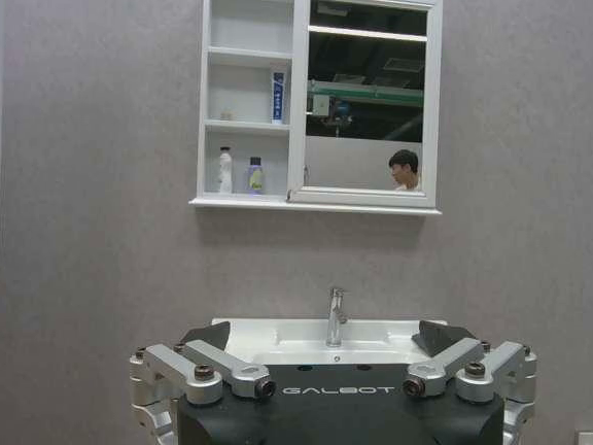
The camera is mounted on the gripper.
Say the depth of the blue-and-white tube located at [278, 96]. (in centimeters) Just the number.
130.1
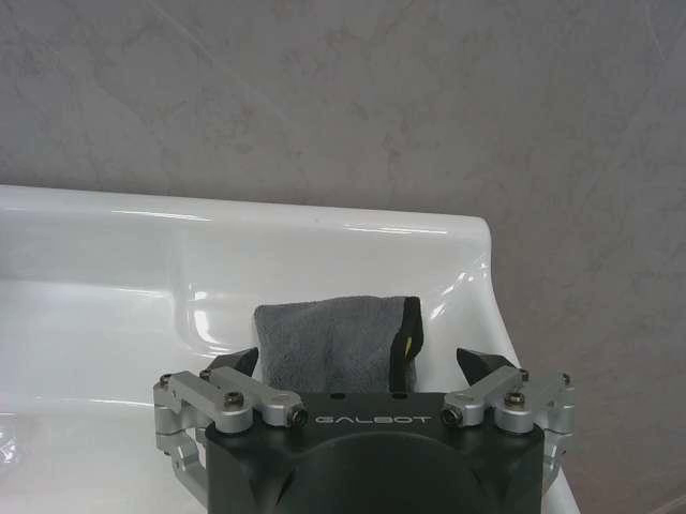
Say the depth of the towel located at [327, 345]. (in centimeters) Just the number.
23.3
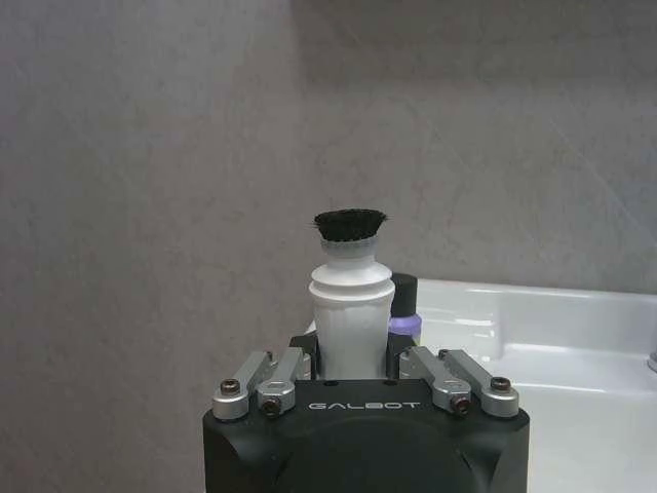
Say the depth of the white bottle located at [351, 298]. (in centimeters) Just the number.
18.2
